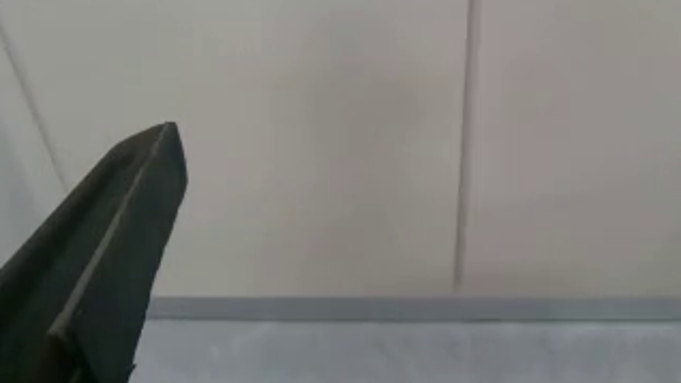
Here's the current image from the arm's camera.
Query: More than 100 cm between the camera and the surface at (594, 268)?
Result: no
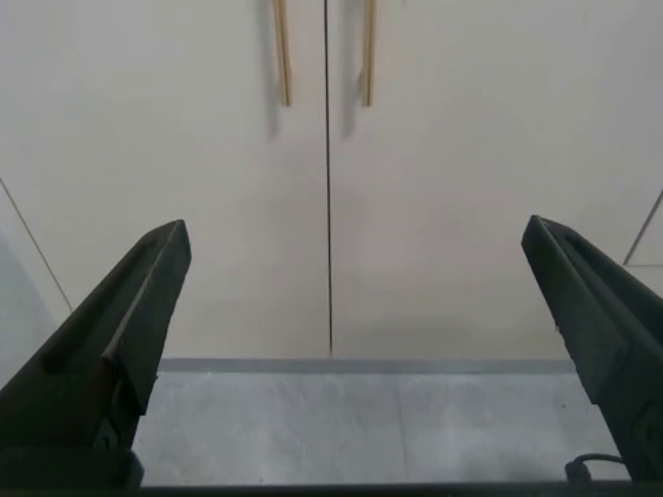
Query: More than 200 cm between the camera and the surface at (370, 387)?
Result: no
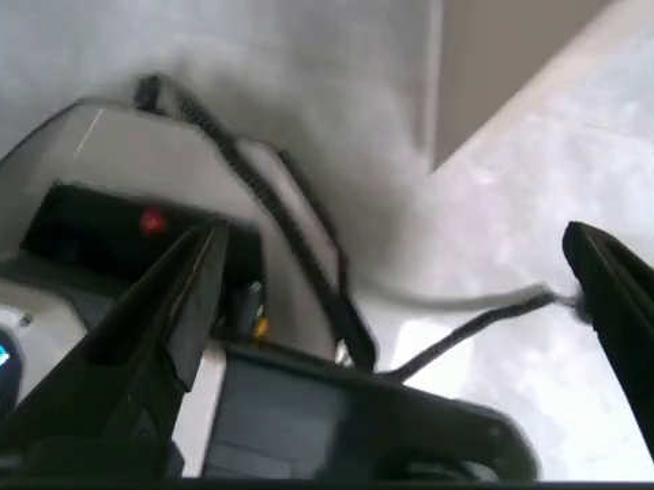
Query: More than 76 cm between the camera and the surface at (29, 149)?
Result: no
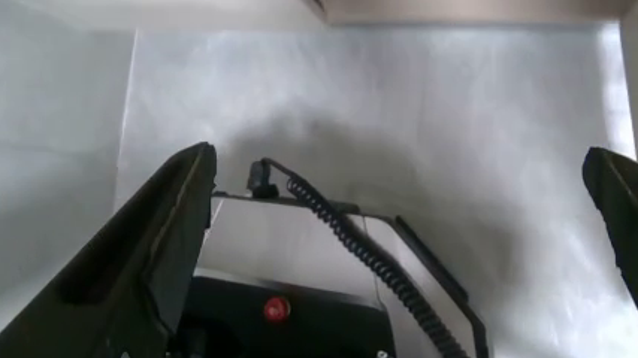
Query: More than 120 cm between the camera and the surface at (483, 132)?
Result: no
